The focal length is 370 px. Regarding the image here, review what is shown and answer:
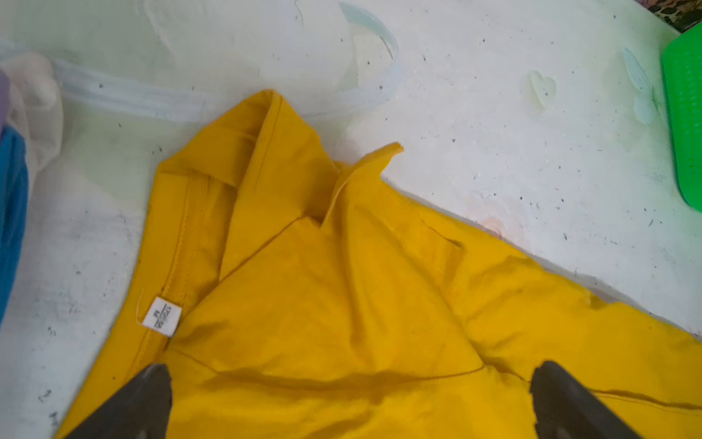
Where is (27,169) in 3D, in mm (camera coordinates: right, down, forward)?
(-152, -23, 174)

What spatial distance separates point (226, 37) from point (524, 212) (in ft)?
0.872

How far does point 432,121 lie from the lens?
287 millimetres

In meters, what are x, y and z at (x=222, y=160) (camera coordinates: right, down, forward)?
(-0.072, -0.032, 0.208)

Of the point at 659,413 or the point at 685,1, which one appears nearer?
the point at 659,413

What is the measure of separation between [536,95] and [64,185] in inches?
14.41

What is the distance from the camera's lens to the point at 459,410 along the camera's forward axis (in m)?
0.249

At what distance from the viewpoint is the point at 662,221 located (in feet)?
1.304

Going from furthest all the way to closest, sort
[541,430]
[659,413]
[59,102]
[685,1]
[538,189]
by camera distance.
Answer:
[685,1], [659,413], [538,189], [59,102], [541,430]

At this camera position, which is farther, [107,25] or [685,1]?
[685,1]

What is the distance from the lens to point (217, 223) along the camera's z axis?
0.707 ft

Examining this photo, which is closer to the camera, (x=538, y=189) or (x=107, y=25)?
(x=107, y=25)

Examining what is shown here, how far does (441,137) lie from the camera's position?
0.948 ft

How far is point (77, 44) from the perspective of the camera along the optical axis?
0.195 meters

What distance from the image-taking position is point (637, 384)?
0.343 meters

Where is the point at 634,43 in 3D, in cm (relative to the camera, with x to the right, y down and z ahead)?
(33.4, -19.4, 41.5)

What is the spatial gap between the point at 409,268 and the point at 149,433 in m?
0.172

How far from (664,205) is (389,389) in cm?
37.3

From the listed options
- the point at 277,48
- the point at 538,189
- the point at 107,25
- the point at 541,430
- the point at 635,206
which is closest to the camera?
the point at 541,430

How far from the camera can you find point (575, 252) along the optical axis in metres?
0.339

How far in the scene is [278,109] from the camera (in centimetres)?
20.4

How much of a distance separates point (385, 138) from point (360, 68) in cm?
5.2

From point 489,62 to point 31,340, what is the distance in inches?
14.00
